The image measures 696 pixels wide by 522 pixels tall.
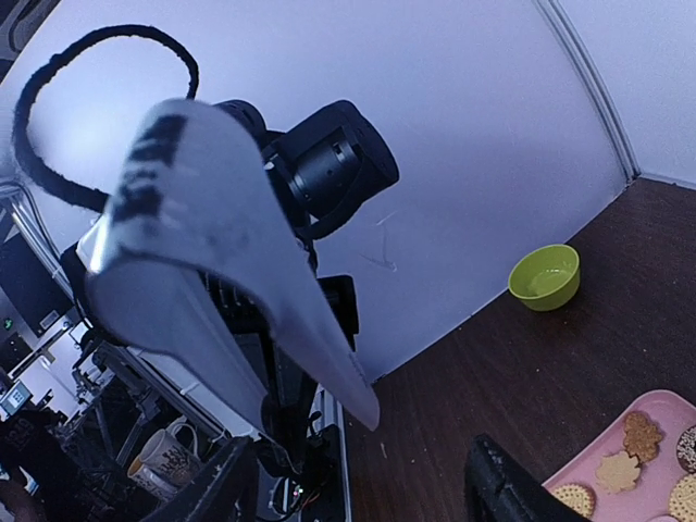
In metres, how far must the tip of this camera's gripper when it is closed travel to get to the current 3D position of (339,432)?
0.53

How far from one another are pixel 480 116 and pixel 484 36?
0.14 m

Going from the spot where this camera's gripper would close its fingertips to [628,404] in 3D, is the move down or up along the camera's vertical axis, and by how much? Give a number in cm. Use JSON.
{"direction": "down", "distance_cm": 9.7}

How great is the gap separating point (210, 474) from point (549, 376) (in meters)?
0.44

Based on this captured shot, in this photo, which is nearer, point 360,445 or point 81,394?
point 360,445

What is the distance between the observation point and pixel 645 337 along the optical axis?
1.079 feet

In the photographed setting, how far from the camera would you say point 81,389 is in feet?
9.19

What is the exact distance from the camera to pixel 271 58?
0.51 m

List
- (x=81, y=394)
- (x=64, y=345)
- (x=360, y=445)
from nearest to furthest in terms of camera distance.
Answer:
(x=360, y=445), (x=81, y=394), (x=64, y=345)

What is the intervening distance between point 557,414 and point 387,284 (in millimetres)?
360

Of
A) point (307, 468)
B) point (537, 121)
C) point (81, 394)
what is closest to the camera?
point (307, 468)

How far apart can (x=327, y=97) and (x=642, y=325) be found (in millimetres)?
540

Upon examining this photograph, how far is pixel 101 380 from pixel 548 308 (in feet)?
13.39

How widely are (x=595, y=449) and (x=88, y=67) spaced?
0.90m

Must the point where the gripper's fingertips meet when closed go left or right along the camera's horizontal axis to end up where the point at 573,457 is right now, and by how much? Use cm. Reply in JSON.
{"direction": "right", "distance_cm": 22.1}

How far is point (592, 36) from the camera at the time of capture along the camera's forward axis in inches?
18.11

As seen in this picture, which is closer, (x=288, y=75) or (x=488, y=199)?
(x=288, y=75)

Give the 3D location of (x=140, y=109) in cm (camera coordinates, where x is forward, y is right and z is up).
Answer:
(51.0, -35.3, 24.7)

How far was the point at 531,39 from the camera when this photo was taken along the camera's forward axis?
51.5 cm

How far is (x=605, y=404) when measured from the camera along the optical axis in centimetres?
31.1

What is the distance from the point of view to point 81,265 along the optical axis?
31.7 cm

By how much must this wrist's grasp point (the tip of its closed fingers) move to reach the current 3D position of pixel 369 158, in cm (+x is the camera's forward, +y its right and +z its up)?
(12.6, 0.8, 11.5)

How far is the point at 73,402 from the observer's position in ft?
9.16

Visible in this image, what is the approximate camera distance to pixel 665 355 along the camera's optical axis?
0.29 meters

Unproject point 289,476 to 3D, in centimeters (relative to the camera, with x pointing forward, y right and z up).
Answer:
(46.9, -9.3, -31.9)

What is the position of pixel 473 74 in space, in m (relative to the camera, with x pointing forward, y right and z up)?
(0.532, 0.196, 0.301)

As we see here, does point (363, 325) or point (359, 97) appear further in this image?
point (363, 325)
